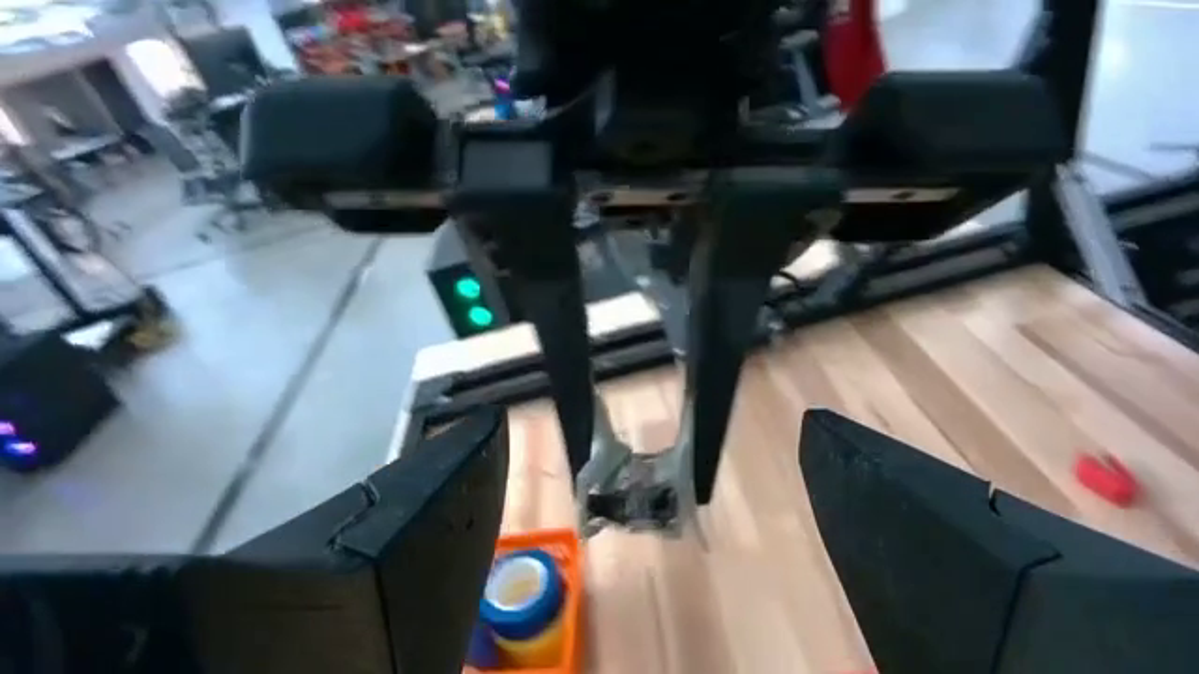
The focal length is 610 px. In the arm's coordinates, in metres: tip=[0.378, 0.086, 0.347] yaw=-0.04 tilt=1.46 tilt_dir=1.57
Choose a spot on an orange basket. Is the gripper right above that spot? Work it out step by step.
Orange basket: at (555, 542)
Spot straight below the gripper: (672, 486)
Offset right in the picture ≈ -0.131 m
Offset up in the picture ≈ 0.259 m (as if seen from straight overhead; perspective puts the point's pixel below the landing spot)
Picture right, in the arm's axes = (cos(yaw), sin(yaw)) = (cos(-0.04), sin(-0.04)) = (0.999, -0.040)
Picture up, in the arm's axes = (-sin(yaw), cos(yaw)) = (0.040, 0.999)
Move = offset right · picture right + offset up · picture up = -0.131 · (0.999, -0.040) + 0.259 · (0.040, 0.999) = (-0.121, 0.264) m
New position = tip + move = (0.378, 0.086) + (-0.121, 0.264) = (0.257, 0.350) m
Distance to move = √((-0.121)² + 0.264²) = 0.290 m
Lined up (within 0.02 m)? 0.290 ≥ 0.02, so no
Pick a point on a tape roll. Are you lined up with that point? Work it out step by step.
Tape roll: at (521, 592)
Spot straight below the gripper: (672, 486)
Offset right in the picture ≈ -0.155 m
Offset up in the picture ≈ 0.219 m (as if seen from straight overhead; perspective puts the point's pixel below the landing spot)
Picture right, in the arm's axes = (cos(yaw), sin(yaw)) = (cos(-0.04), sin(-0.04)) = (0.999, -0.040)
Picture up, in the arm's axes = (-sin(yaw), cos(yaw)) = (0.040, 0.999)
Move = offset right · picture right + offset up · picture up = -0.155 · (0.999, -0.040) + 0.219 · (0.040, 0.999) = (-0.146, 0.225) m
New position = tip + move = (0.378, 0.086) + (-0.146, 0.225) = (0.232, 0.311) m
Distance to move = √((-0.146)² + 0.225²) = 0.268 m
Lined up (within 0.02 m)? 0.268 ≥ 0.02, so no
